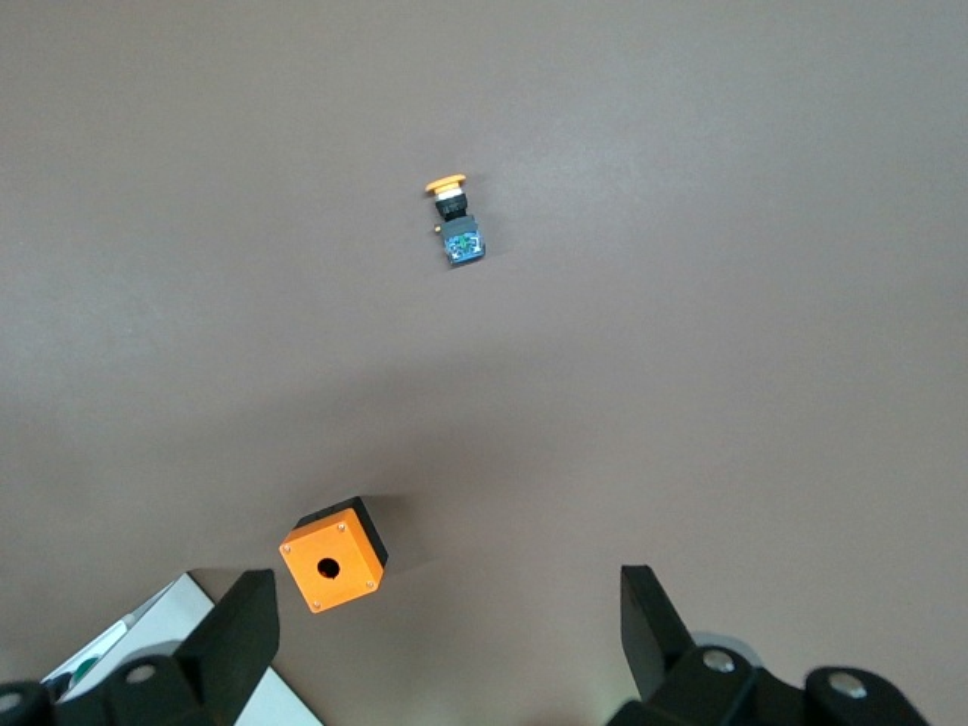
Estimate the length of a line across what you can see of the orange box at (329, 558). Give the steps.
Physical size ≈ 8.7 cm
Edges: (294, 575), (378, 535)
Apparent size = √((378 - 294)² + (575 - 535)²) = 93 px
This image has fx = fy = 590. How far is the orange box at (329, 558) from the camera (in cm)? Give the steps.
Depth = focal length · physical size / apparent size = 590 · 8.7 / 93 = 55.2 cm
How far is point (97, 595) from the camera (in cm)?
63.1
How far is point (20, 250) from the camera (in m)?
0.570
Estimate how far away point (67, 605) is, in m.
0.634
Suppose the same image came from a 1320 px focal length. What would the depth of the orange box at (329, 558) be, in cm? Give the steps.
Depth = focal length · physical size / apparent size = 1320 · 8.7 / 93 = 123.5 cm
